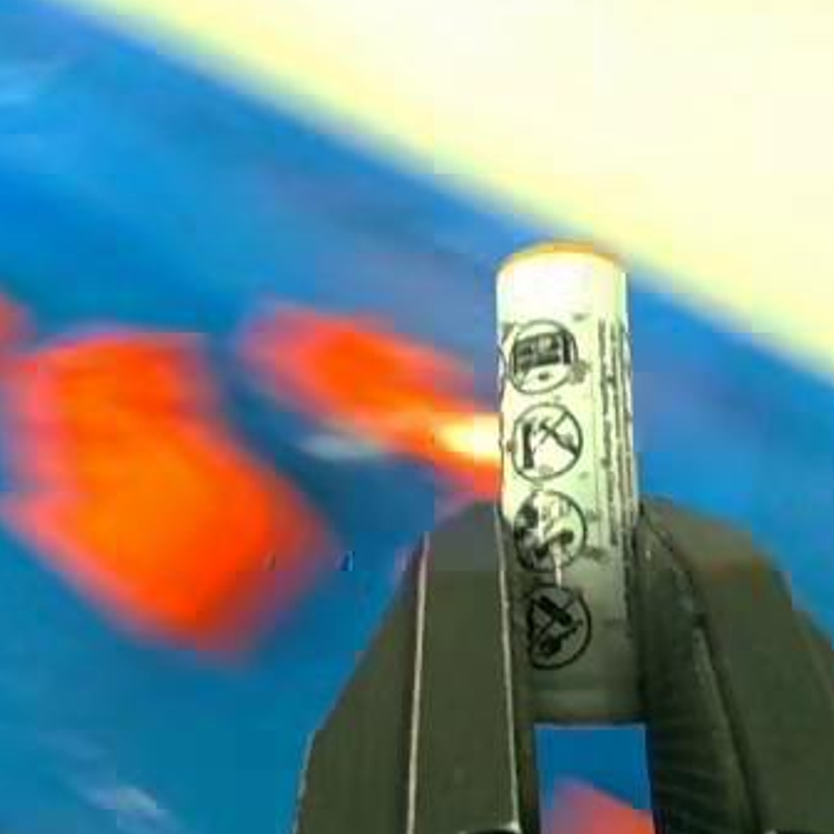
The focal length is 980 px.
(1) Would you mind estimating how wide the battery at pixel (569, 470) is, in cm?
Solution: 1.3 cm
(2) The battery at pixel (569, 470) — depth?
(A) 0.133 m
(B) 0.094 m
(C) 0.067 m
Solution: B
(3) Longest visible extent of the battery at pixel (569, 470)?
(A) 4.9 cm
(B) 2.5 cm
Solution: A
